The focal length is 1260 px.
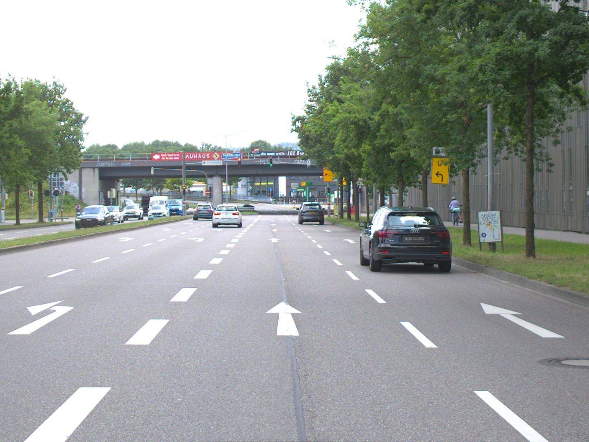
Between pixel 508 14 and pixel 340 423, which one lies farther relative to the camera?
pixel 508 14

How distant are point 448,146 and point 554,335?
28311 millimetres

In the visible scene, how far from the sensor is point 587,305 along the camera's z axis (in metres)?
18.8

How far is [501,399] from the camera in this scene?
983 cm

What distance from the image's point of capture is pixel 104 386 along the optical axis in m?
10.2

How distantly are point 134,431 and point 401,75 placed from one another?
108 ft

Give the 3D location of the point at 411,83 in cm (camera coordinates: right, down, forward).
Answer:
(378, -441, 4092)

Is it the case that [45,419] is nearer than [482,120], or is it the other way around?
[45,419]

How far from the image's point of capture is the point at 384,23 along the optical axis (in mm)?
41047

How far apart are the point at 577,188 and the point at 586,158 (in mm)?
1980

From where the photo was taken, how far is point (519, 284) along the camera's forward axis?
2373 cm

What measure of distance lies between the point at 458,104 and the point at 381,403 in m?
32.2

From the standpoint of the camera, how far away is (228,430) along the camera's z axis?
27.5ft

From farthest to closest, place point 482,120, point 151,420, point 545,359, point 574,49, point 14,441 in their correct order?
point 482,120 > point 574,49 > point 545,359 > point 151,420 > point 14,441

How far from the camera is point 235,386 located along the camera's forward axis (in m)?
10.3

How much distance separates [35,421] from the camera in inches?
341

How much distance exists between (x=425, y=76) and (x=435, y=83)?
2.48 meters

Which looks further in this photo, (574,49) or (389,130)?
(389,130)

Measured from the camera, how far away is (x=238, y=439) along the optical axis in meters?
8.07

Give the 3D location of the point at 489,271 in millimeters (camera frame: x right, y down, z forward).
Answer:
(4314, 1107, 27888)

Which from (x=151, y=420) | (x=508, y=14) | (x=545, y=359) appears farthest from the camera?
(x=508, y=14)

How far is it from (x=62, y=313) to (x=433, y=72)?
24.3 m

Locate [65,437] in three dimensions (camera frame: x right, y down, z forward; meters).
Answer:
(-1.47, 1.37, 8.06)
